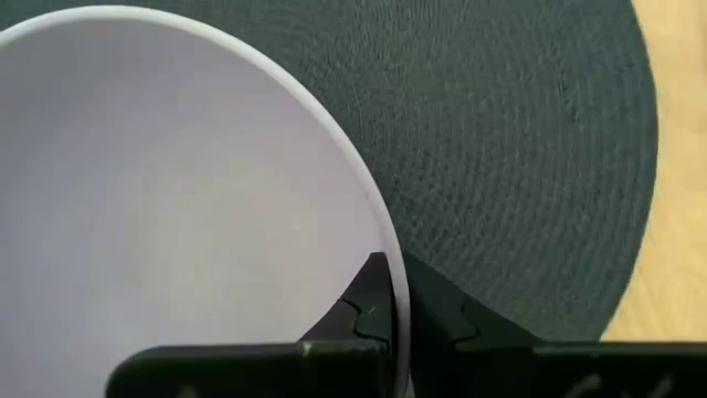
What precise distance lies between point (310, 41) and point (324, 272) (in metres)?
0.119

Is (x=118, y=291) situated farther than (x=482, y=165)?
No

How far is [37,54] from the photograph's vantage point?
0.101 meters

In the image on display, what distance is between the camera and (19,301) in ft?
0.400

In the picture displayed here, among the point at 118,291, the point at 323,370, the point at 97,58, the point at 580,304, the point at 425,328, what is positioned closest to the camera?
the point at 323,370

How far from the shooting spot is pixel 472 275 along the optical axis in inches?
6.46

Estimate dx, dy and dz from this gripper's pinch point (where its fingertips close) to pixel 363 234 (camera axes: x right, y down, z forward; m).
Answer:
(-0.008, -0.009, 0.000)

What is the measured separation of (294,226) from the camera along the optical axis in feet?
0.395

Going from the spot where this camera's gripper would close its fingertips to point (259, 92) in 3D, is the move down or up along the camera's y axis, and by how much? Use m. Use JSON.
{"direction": "up", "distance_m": 0.053}

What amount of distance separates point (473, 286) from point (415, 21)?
0.423 ft

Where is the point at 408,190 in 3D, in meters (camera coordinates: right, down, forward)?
(0.024, -0.006, 0.169)

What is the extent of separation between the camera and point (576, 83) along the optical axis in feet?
0.539

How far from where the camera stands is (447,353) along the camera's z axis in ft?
0.199

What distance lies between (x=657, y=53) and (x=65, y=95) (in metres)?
0.239

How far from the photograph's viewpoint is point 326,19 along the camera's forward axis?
177 millimetres

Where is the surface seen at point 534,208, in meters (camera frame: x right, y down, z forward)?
(0.081, 0.003, 0.163)

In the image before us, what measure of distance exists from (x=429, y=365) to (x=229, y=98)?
0.308 ft

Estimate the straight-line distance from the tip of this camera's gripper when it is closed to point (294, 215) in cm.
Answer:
3.6

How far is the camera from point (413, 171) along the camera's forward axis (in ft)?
0.555

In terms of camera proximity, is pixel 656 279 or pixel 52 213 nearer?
pixel 52 213

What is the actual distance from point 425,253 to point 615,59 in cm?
12.5

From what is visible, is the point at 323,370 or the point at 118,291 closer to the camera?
the point at 323,370

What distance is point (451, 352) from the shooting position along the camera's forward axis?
0.059 metres

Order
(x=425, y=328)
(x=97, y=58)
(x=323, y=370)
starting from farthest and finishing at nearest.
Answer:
(x=97, y=58), (x=425, y=328), (x=323, y=370)

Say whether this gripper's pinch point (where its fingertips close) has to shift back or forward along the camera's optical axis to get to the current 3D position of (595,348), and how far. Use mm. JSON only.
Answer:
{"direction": "back", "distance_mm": 74}

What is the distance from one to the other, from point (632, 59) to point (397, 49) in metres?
0.108

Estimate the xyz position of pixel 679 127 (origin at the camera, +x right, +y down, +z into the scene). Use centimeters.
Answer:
(14.8, -3.4, 16.2)
